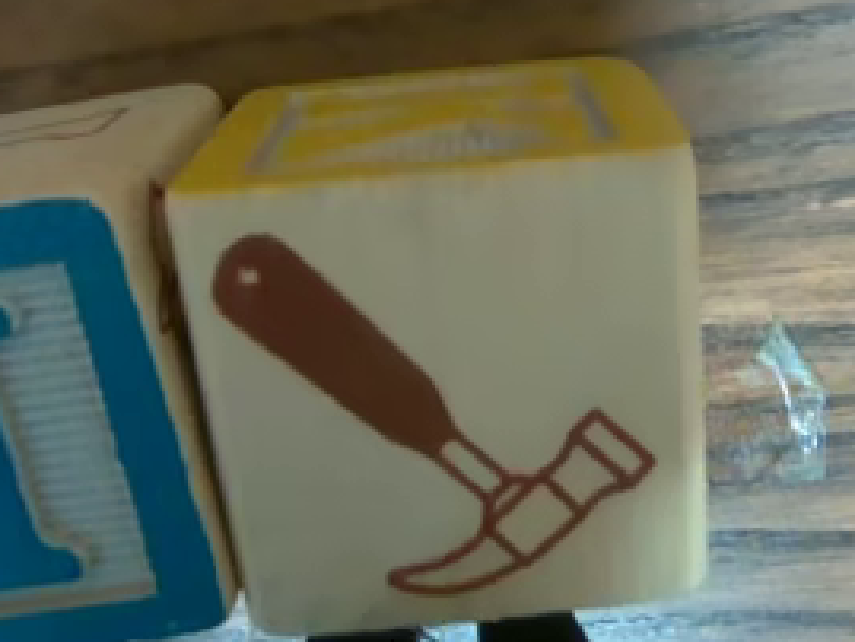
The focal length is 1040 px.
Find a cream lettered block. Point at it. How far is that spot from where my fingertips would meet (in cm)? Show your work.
Where the fingertips would meet: pixel (481, 593), depth: about 9.5 cm
Cream lettered block: pixel (433, 220), depth: about 5.7 cm
Ahead = object depth - fingertip depth = 5.7 - 9.5 = -3.8 cm
Right of the fingertips: about -0.3 cm
Down from the fingertips: about -3.5 cm
Total distance = sqrt(ahead^2 + right^2 + down^2) = sqrt((-3.8)^2 + (-0.3)^2 + (-3.5)^2) = 5.2 cm
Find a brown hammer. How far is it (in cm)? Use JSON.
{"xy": [284, 303], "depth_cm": 5.8}
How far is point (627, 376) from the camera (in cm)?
6.0
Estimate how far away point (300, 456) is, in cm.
6.1
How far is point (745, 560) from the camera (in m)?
0.10
